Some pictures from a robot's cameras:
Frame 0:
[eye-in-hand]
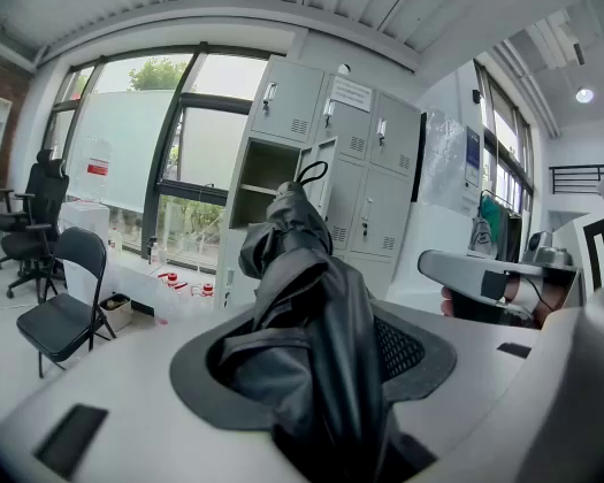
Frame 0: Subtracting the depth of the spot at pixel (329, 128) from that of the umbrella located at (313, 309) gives -0.61 metres.
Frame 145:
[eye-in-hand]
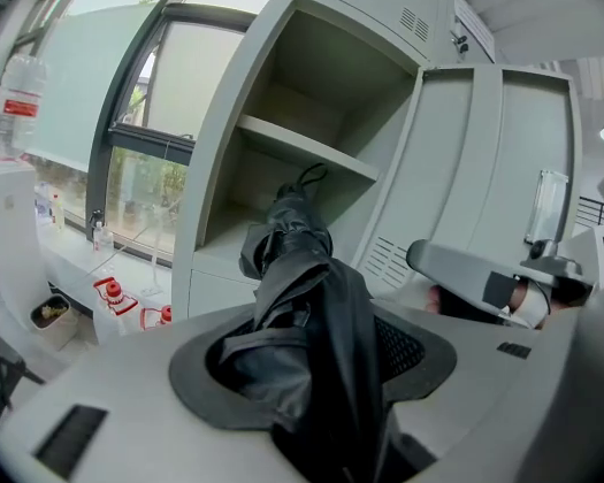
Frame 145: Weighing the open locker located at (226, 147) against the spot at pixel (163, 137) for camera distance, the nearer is the open locker located at (226, 147).
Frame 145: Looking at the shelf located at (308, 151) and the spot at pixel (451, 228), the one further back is the shelf located at (308, 151).
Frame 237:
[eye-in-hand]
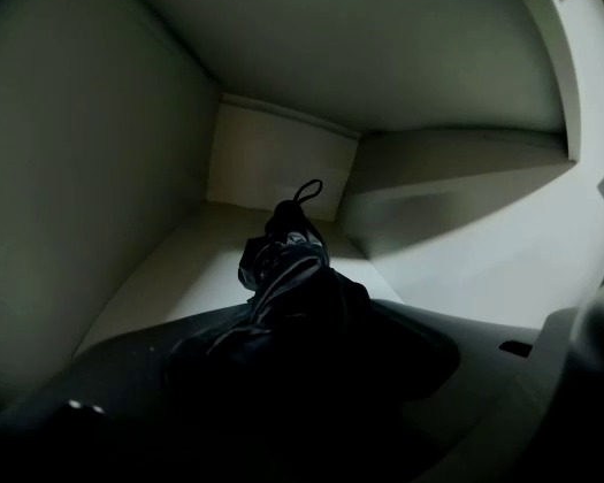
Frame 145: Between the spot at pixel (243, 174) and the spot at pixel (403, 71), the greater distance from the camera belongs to the spot at pixel (243, 174).
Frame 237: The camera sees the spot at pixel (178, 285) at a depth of 0.16 metres.
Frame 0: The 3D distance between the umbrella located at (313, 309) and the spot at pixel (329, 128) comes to 0.84 metres.
